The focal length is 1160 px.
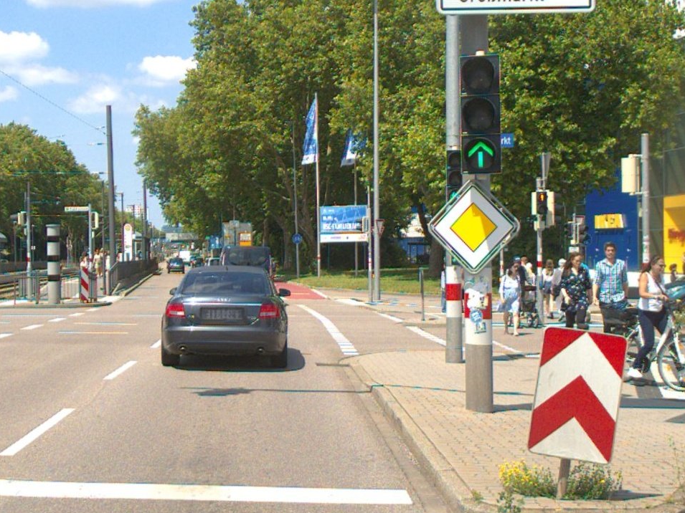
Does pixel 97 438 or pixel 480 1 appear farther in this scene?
pixel 480 1

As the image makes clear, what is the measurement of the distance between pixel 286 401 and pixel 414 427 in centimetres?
279

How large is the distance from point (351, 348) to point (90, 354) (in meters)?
4.52

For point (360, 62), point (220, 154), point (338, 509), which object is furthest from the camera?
point (220, 154)

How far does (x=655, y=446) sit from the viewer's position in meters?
9.84

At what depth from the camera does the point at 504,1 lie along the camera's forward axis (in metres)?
11.5

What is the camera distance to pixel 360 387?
14405mm

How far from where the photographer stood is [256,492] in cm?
776

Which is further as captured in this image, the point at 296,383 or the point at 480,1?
the point at 296,383

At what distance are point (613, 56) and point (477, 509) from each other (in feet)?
157

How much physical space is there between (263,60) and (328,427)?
68.9 m

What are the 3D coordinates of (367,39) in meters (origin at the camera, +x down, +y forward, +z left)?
(-11.59, 65.26, -1.39)

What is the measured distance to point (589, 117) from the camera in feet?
177

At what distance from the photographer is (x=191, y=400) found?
506 inches

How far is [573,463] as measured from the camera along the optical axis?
875cm

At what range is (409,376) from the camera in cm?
1587

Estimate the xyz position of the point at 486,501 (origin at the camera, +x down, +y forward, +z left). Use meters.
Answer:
(1.43, 7.13, -0.87)

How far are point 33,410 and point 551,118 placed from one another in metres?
43.5

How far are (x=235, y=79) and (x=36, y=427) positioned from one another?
68634 millimetres

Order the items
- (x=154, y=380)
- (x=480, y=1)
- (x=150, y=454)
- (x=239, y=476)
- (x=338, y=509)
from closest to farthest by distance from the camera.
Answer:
(x=338, y=509) → (x=239, y=476) → (x=150, y=454) → (x=480, y=1) → (x=154, y=380)

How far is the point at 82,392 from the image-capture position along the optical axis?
13.2 meters

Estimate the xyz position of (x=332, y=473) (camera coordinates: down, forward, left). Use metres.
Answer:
(1.53, 8.54, 0.07)

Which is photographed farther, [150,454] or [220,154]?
[220,154]
